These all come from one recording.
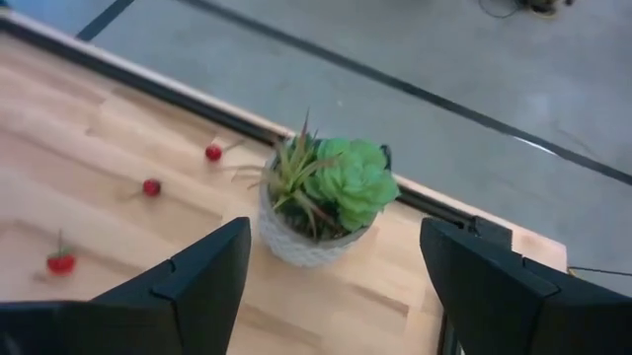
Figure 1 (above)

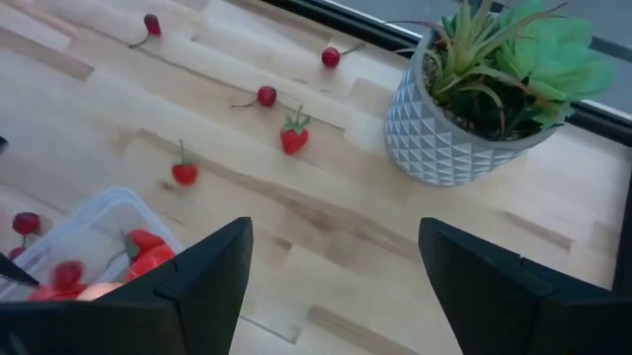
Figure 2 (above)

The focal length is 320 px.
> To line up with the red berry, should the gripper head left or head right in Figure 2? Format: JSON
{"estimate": "left"}
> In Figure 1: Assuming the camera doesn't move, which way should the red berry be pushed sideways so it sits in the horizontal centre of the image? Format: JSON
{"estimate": "right"}
